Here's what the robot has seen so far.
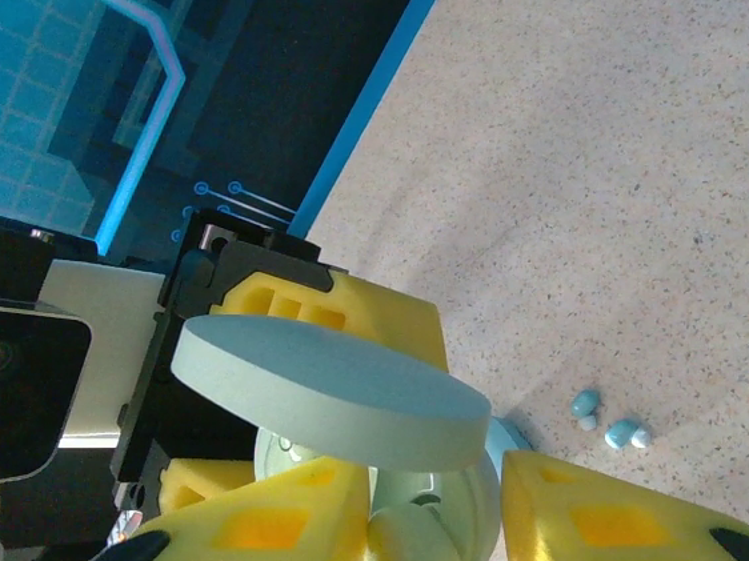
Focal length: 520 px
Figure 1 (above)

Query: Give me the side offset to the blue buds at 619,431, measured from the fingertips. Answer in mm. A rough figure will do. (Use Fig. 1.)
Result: 123 mm to the right.
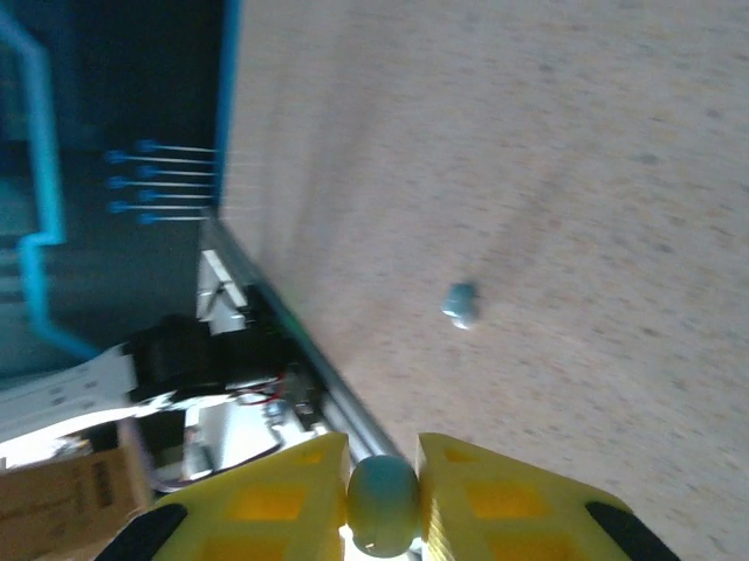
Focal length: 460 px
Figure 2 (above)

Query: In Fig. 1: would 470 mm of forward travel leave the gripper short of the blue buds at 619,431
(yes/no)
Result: No.
